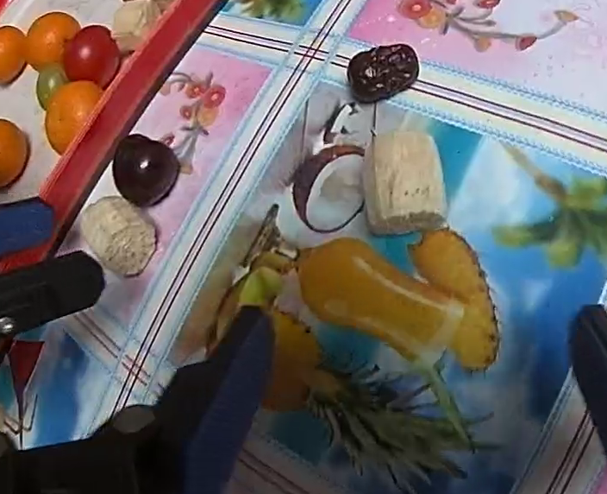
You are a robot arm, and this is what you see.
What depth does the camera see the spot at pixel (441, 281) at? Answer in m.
Roughly 0.157 meters.

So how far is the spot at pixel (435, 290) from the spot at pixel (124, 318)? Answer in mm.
Roughly 124 millimeters.

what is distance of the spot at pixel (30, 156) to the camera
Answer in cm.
Roughly 25.9 centimeters.

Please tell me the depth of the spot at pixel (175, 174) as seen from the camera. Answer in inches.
Roughly 8.2 inches.

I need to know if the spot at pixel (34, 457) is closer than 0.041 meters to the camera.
No.

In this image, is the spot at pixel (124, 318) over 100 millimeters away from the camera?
Yes.

